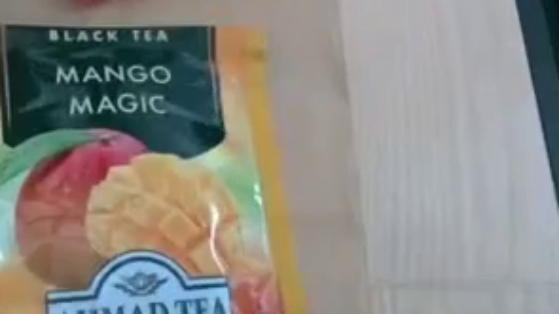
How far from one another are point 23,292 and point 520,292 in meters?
0.09

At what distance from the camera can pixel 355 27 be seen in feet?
0.44

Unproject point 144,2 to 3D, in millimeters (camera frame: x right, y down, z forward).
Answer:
(-27, -31, 123)

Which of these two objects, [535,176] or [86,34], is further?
[535,176]

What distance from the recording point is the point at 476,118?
0.13 metres

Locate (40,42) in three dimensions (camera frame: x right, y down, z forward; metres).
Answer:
(-0.041, -0.020, 0.103)

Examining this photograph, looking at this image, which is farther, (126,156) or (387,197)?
(387,197)

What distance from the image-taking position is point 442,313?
116 millimetres

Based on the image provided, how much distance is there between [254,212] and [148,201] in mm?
19

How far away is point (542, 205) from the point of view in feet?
0.42

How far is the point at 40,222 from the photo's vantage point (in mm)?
93

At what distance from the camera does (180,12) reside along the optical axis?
12.5 centimetres

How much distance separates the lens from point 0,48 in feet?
0.33

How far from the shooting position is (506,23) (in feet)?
0.47

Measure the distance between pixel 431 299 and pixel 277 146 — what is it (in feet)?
0.13

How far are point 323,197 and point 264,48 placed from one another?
3.1cm

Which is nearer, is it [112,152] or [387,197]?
[112,152]

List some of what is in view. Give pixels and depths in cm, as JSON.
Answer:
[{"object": "table", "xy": [425, 163], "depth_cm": 12.7}, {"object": "orange sachet", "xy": [112, 229], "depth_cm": 9.6}]
